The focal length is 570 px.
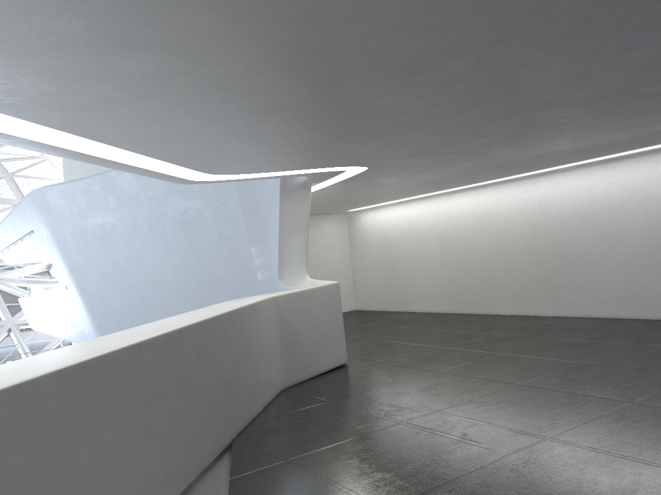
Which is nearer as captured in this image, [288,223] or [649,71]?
[649,71]

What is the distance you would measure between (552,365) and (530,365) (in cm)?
37

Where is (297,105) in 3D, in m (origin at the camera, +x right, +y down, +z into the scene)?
(-0.33, -1.43, 5.76)

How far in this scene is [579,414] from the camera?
23.2 feet

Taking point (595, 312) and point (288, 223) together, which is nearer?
point (288, 223)

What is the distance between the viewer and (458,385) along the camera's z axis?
9.13m

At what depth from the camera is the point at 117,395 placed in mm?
4980

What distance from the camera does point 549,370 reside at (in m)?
9.46

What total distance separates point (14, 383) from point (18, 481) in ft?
2.07

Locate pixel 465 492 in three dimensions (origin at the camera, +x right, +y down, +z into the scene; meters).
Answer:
(1.24, 2.25, 5.26)

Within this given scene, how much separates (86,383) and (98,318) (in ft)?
51.9

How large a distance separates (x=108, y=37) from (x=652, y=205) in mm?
12943

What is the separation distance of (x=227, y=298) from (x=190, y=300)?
4.77 ft

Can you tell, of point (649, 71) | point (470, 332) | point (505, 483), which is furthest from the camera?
point (470, 332)

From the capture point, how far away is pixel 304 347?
1074cm

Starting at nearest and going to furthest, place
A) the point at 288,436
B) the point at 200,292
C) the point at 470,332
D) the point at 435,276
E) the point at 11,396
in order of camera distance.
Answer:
1. the point at 11,396
2. the point at 288,436
3. the point at 470,332
4. the point at 200,292
5. the point at 435,276

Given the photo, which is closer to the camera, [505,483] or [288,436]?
[505,483]

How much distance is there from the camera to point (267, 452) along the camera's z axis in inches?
272

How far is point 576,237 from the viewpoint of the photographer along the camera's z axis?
48.2ft

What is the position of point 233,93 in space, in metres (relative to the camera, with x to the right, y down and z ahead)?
(-0.85, -1.36, 5.05)

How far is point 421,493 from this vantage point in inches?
210

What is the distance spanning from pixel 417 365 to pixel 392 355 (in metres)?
1.36

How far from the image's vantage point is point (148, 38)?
3692 mm
